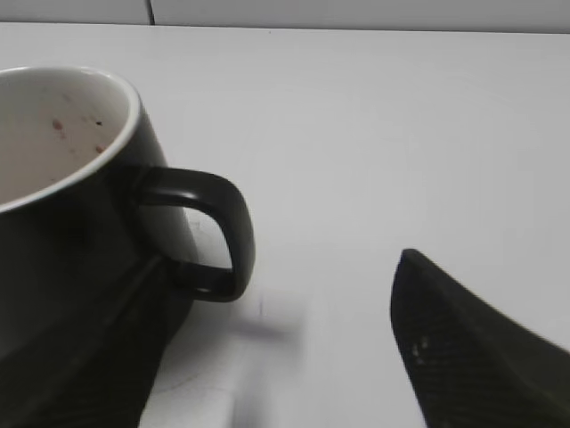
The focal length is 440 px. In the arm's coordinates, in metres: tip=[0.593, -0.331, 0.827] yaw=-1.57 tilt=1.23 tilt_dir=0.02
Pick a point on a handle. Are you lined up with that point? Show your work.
Handle: pixel (205, 192)
Going straight down, the gripper lands at: (290, 378)
Gap right in the picture ≈ -0.021 m
Gap up in the picture ≈ 0.026 m
Picture right, in the arm's axes = (cos(yaw), sin(yaw)) = (cos(-1.57), sin(-1.57)) = (0.001, -1.000)
Picture up, in the arm's axes = (-sin(yaw), cos(yaw)) = (1.000, 0.001)
Move = gap right × picture right + gap up × picture up = -0.021 × (0.001, -1.000) + 0.026 × (1.000, 0.001) = (0.026, 0.021) m
Goal = tip + move = (0.593, -0.331) + (0.026, 0.021) = (0.619, -0.310) m
Length of the move = √(0.026² + 0.021²) = 0.033 m
Lined up (within 0.02 m)? 0.033 ≥ 0.02, so no
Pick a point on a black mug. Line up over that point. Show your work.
Black mug: pixel (92, 198)
Going straight down, the gripper lands at: (290, 378)
Gap right in the picture ≈ -0.049 m
Gap up in the picture ≈ 0.016 m
Picture right, in the arm's axes = (cos(yaw), sin(yaw)) = (cos(-1.57), sin(-1.57)) = (0.001, -1.000)
Picture up, in the arm's axes = (-sin(yaw), cos(yaw)) = (1.000, 0.001)
Move = gap right × picture right + gap up × picture up = -0.049 × (0.001, -1.000) + 0.016 × (1.000, 0.001) = (0.016, 0.049) m
Goal = tip + move = (0.593, -0.331) + (0.016, 0.049) = (0.609, -0.282) m
Length of the move = √(0.016² + 0.049²) = 0.052 m
Lined up before moving (within 0.02 m)? 0.052 ≥ 0.02, so no
